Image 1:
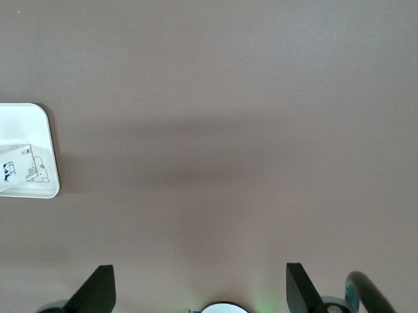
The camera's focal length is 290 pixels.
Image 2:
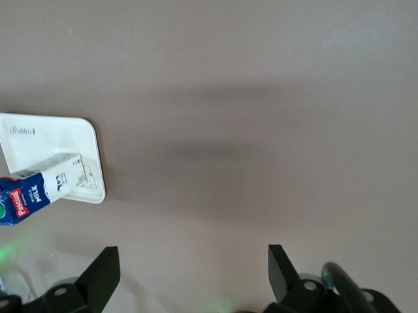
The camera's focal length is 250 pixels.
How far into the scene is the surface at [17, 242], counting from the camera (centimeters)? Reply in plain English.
That's 82.7 centimetres.

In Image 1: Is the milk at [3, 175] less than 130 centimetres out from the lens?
yes

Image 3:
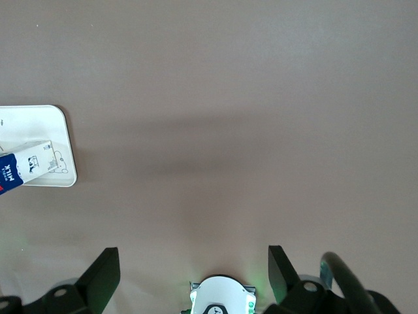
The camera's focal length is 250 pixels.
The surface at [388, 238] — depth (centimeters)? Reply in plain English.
I'd estimate 59.1 centimetres.

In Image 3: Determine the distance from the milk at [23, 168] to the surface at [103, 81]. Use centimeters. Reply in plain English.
Best guess: 27.2 centimetres.

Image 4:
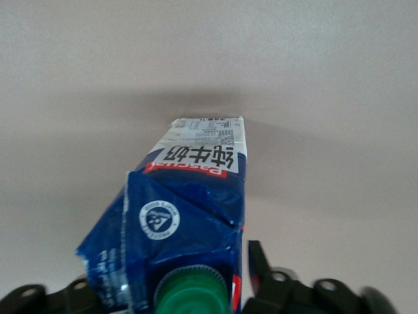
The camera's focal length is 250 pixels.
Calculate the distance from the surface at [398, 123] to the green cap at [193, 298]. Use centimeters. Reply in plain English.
It comes to 27.1 centimetres.

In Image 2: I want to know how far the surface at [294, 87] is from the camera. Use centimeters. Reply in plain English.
I'd say 42.5 centimetres.

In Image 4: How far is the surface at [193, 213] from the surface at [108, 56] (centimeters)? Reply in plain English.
Straight line: 22.1 centimetres.

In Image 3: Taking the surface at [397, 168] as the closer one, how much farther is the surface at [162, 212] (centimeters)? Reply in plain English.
13.1 centimetres farther.

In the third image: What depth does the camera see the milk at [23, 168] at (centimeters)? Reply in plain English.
The milk at [23, 168] sits about 57.4 centimetres away.

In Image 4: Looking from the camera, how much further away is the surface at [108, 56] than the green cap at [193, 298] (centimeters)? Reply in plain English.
By about 16.7 centimetres.

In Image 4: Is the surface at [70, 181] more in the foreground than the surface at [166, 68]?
no

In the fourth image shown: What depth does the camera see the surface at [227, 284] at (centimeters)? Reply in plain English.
That's 10.1 centimetres.

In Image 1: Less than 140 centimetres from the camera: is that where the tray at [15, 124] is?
yes

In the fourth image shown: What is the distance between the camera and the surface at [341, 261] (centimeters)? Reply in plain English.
Somewhere near 31.6 centimetres.

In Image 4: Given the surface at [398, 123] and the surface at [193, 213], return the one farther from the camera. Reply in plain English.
The surface at [398, 123] is the more distant one.

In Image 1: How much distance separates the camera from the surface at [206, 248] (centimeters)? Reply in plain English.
Roughly 66.3 centimetres from the viewpoint.

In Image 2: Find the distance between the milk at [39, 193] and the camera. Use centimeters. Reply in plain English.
Around 51.4 centimetres.

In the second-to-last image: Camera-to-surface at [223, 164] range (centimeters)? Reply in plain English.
Looks like 60.0 centimetres.

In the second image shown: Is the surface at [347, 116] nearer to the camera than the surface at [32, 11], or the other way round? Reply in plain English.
The surface at [347, 116] is nearer the lens.

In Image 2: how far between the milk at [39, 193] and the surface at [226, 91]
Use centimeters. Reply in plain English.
Best guess: 43.0 centimetres.

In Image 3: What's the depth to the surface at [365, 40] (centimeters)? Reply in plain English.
The surface at [365, 40] sits about 47.8 centimetres away.

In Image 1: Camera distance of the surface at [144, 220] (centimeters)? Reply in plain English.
Roughly 67.0 centimetres from the viewpoint.

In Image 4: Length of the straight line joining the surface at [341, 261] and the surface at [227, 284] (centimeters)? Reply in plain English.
Roughly 27.9 centimetres in a straight line.

